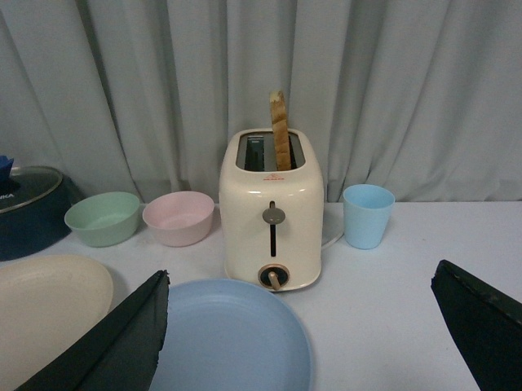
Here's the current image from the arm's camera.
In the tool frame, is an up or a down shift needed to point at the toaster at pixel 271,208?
It's down.
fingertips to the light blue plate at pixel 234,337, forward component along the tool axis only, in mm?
169 mm more.
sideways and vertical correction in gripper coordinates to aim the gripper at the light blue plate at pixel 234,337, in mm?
It's 40 mm left and 258 mm down.
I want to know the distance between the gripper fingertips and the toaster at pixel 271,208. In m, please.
Distance is 0.257 m.
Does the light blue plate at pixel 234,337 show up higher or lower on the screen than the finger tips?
In the picture, the light blue plate at pixel 234,337 appears lower than the finger tips.
